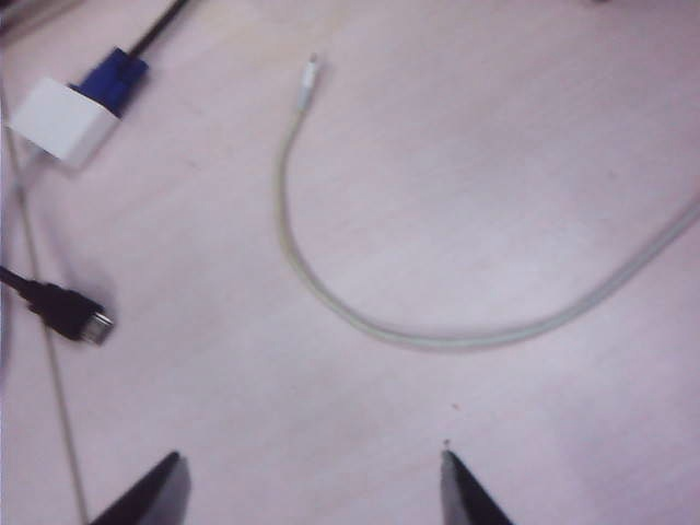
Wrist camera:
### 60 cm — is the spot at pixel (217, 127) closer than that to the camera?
Yes

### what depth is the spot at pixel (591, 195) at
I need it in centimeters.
21.0 cm

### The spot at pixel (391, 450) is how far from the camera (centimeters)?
19.4 cm

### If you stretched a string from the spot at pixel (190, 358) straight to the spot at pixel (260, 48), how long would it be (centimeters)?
17.8 cm

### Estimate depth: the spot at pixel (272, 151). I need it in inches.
10.2 in

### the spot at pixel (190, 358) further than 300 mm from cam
No

